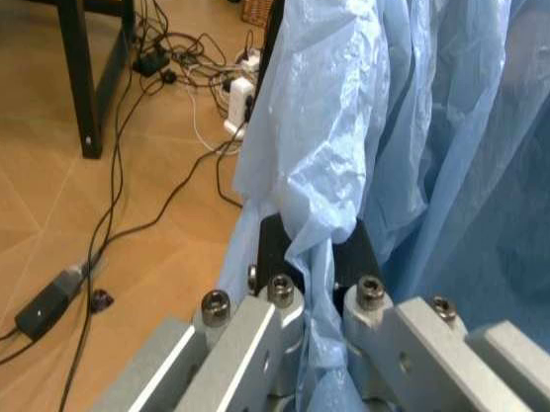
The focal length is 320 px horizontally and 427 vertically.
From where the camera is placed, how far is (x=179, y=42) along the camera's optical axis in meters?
1.726

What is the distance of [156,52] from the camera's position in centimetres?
157.9

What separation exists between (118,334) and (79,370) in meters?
0.093

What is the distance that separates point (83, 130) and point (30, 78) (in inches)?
19.32

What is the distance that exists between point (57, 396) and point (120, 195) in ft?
1.588

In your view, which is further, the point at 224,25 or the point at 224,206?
the point at 224,25

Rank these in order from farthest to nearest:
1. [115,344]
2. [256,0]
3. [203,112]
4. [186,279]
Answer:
[256,0], [203,112], [186,279], [115,344]

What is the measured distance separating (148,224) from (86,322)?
0.906ft

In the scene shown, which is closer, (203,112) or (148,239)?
(148,239)

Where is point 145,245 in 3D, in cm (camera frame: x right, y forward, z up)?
(-37.5, 94.1, -8.7)

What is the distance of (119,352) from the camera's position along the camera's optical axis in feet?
2.475

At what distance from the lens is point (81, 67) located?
935 millimetres

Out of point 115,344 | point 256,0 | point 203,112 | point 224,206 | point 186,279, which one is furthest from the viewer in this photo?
point 256,0

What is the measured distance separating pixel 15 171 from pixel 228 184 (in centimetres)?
65.9

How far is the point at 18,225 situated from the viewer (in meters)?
0.898

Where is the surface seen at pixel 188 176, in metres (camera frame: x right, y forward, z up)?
(-0.305, 1.144, 0.078)

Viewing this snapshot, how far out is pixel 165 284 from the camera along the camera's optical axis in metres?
0.881

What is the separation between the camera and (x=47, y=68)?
4.459 ft

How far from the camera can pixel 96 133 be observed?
3.469 feet

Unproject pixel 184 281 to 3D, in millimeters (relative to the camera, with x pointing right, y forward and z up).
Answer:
(-251, 899, -158)

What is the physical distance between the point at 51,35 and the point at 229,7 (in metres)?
1.081

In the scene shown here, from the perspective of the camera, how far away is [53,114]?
1.199 m
